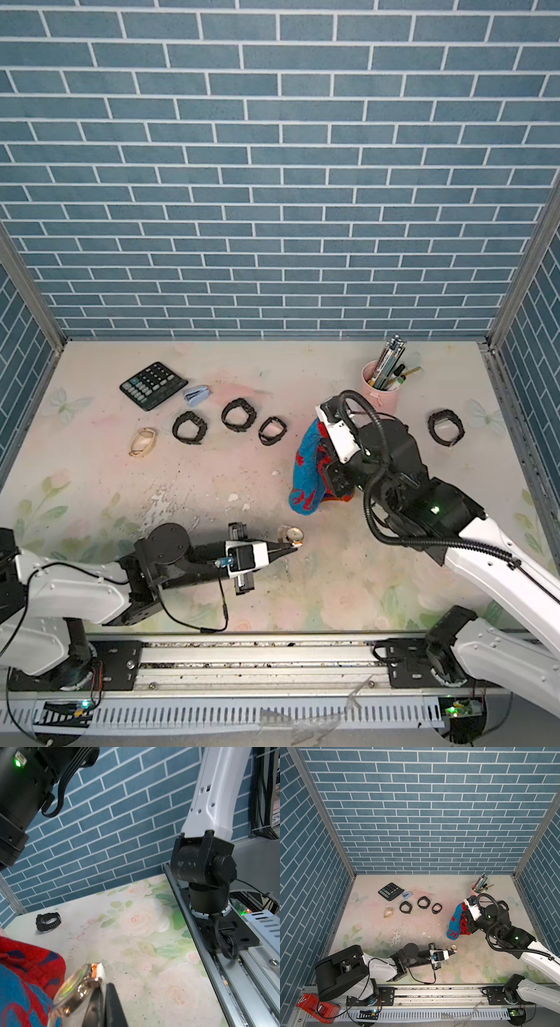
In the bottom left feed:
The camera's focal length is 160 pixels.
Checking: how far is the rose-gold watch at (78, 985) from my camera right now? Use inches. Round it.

It's 3 inches away.

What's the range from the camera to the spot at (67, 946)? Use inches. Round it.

Roughly 15 inches.

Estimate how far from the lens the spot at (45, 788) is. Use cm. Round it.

Approximately 12 centimetres.

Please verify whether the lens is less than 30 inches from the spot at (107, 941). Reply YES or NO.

YES

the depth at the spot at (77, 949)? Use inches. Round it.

It's about 14 inches away.

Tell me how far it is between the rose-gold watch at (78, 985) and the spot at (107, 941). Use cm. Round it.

It comes to 30 centimetres.

